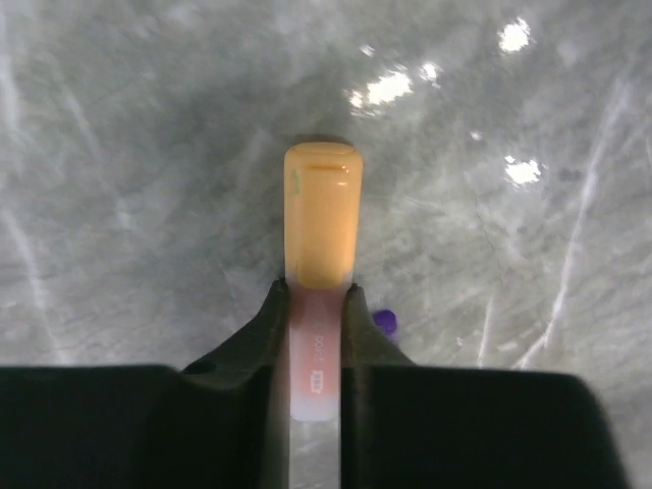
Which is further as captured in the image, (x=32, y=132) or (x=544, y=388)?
(x=32, y=132)

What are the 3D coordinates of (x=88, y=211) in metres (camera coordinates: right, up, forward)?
(-0.081, 0.010, 0.131)

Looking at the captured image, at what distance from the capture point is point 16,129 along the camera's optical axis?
0.383 feet

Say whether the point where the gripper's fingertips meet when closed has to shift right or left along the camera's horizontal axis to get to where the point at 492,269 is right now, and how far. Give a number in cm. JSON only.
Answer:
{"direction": "right", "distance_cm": 6.7}

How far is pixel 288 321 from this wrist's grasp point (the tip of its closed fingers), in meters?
0.02

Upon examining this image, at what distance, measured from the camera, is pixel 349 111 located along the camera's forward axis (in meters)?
0.12

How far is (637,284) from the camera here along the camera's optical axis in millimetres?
166

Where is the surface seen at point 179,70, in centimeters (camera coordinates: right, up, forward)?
(-4.4, 4.9, 11.3)

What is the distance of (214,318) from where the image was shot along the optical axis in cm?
15.6

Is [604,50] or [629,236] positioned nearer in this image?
[604,50]

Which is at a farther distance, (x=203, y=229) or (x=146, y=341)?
(x=146, y=341)

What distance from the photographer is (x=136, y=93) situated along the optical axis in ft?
0.38

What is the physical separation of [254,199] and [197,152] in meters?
0.02

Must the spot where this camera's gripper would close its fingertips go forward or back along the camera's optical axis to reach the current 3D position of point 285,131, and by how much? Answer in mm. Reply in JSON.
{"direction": "back", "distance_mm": 25}

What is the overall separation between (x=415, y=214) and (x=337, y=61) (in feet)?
0.19

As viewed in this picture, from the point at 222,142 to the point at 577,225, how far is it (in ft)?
0.43

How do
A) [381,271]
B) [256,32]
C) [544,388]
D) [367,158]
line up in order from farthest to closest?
[381,271], [367,158], [256,32], [544,388]

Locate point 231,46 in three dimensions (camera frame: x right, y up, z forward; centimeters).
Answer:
(-2.9, 5.5, 11.1)

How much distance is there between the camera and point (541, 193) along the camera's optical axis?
141 millimetres

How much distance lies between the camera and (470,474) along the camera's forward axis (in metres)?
0.03

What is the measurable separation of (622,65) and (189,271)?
15.7 centimetres

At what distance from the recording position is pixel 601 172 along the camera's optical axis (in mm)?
140

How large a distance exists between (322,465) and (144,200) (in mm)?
162

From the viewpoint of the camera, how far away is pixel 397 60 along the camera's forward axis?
0.12 meters

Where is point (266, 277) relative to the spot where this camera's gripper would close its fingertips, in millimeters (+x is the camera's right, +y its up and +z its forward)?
(-20, 5, 0)

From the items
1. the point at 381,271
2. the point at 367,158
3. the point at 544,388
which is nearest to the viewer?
the point at 544,388

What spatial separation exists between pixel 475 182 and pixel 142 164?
11.0 cm
